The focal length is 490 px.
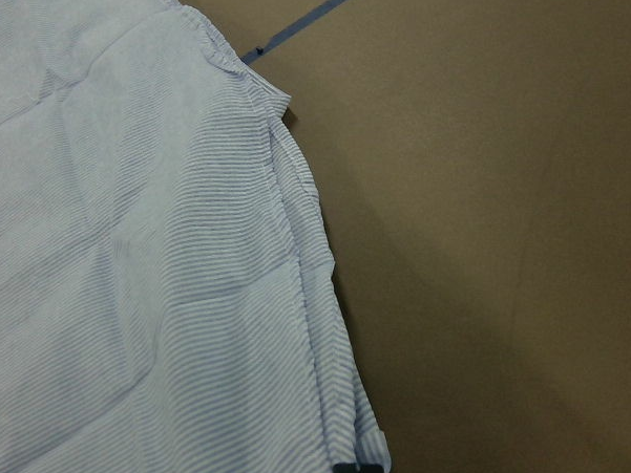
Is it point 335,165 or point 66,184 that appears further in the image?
point 66,184

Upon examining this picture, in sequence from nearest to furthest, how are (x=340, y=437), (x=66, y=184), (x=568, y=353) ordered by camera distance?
(x=340, y=437) < (x=568, y=353) < (x=66, y=184)

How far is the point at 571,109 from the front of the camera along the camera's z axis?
24.4cm

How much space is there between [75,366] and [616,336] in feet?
0.802

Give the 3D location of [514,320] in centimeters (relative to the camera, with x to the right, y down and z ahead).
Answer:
(8.7, 3.7, 21.3)

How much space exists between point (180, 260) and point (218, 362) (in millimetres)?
49

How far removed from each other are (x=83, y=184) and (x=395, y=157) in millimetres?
185

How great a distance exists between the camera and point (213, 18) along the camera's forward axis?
349 mm

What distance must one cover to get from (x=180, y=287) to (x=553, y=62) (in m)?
0.224

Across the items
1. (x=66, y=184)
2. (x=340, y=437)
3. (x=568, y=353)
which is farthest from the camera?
(x=66, y=184)

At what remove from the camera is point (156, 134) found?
276 mm

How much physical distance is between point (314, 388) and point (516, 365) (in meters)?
0.089

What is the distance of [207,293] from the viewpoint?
20.8cm

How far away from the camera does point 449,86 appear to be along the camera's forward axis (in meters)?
0.271

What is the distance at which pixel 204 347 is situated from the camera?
0.196 metres

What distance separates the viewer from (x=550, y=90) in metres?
0.252

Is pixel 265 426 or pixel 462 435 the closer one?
pixel 265 426

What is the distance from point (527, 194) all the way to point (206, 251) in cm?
15.4

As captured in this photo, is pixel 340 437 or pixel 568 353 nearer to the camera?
pixel 340 437

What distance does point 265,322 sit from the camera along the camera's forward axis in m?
0.202

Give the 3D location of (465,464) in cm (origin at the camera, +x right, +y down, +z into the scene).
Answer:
(6.1, 9.2, 19.8)

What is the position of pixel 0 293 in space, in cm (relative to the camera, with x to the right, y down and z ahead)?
(-18.0, 3.2, 27.8)

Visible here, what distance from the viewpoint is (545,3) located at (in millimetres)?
274
